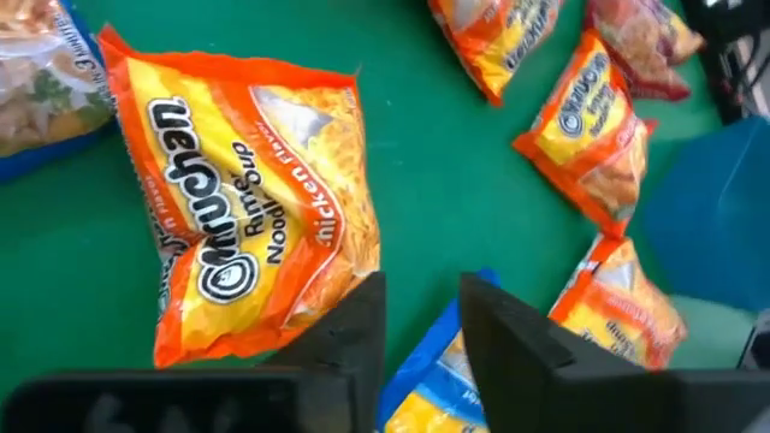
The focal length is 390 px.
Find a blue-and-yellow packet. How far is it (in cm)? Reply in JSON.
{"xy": [433, 385], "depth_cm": 20.5}
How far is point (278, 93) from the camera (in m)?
0.18
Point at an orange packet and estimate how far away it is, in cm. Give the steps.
Pixel: (253, 229)
Edge pixels: (146, 197), (365, 158)
Apparent size = √((365 − 146)² + (197 − 158)²) = 222 px
Actual size ≈ 9.6 cm
Distance = focal length × actual size ÷ apparent size = 390 × 9.6 ÷ 222 = 16.9 cm
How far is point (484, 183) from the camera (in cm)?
28.0
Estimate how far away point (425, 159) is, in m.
0.26
